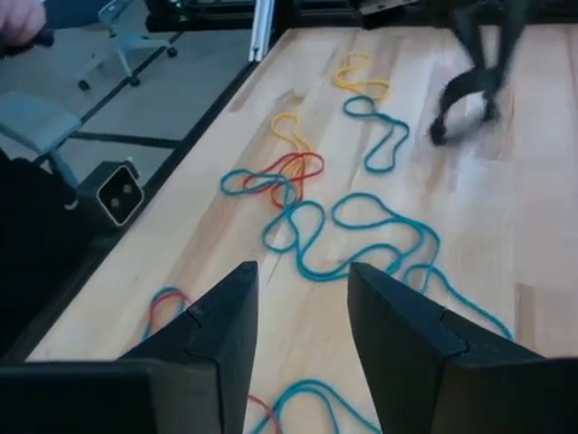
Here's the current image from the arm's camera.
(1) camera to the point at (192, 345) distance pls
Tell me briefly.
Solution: The depth of the point at (192, 345) is 6.2 centimetres.
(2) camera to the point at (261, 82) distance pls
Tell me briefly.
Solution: The depth of the point at (261, 82) is 51.5 centimetres.
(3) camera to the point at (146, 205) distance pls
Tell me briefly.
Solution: The depth of the point at (146, 205) is 37.7 centimetres.
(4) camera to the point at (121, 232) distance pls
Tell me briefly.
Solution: The depth of the point at (121, 232) is 35.2 centimetres.
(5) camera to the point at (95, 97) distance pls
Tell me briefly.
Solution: The depth of the point at (95, 97) is 238.6 centimetres.
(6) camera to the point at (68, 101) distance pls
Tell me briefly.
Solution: The depth of the point at (68, 101) is 232.7 centimetres.
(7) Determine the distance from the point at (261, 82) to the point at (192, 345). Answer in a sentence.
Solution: A straight line from the point at (261, 82) to the point at (192, 345) would be 49.4 centimetres long.
